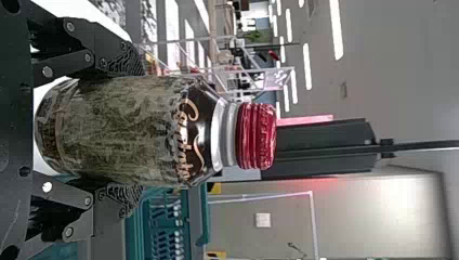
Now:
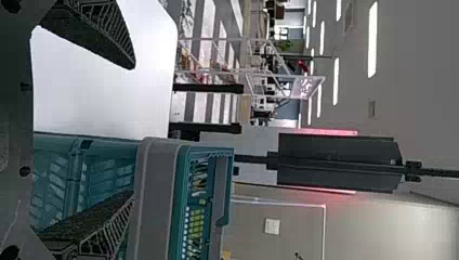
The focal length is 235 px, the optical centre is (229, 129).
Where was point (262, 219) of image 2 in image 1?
[252, 214]
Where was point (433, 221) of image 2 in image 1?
[412, 190]
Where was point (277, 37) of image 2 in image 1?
[245, 29]
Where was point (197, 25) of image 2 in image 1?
[161, 27]
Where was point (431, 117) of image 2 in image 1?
[398, 92]
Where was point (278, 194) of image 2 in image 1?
[265, 187]
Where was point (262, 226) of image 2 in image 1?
[253, 221]
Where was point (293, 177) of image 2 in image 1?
[277, 170]
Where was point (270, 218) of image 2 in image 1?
[259, 212]
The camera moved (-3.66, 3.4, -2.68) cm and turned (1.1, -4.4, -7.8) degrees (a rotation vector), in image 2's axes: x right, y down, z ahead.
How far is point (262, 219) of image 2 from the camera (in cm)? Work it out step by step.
Match in image 1: (252, 214)
Lens distortion: small
With the camera's turn undone = (252, 214) rotated by (-1.1, 4.4, 7.8) degrees = (258, 224)
Shift in y = 224 - 219 = 5 px, too small to triangulate
Estimated depth ≈ 217.3 cm
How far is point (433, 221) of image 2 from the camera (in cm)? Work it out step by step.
Match in image 1: (412, 190)
Lens distortion: small
With the camera's turn undone = (412, 190) rotated by (-1.1, 4.4, 7.8) degrees = (433, 226)
Shift in y = 226 - 221 = 5 px, too small to triangulate
Estimated depth ≈ 189.4 cm
